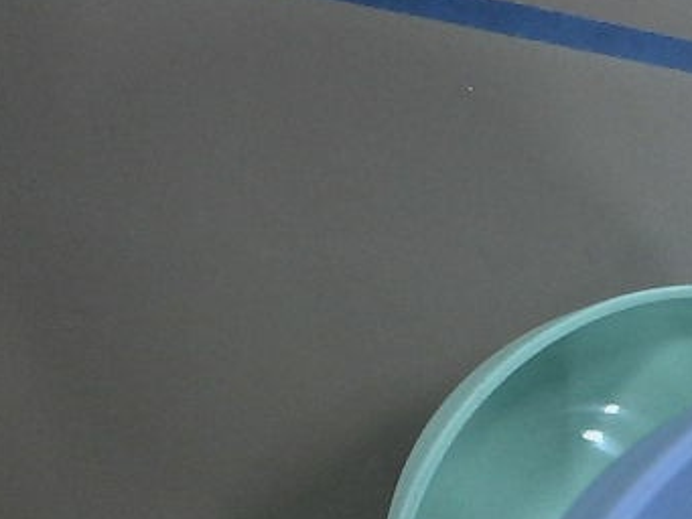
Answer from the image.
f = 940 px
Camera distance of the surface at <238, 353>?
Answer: 26.3 cm
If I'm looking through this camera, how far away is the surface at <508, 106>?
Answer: 27.4 cm
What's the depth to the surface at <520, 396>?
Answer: 25.2 cm
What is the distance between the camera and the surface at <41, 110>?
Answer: 25.5 cm
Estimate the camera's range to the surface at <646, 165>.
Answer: 28.0 cm
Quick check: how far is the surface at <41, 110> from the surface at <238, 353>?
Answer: 8.3 cm
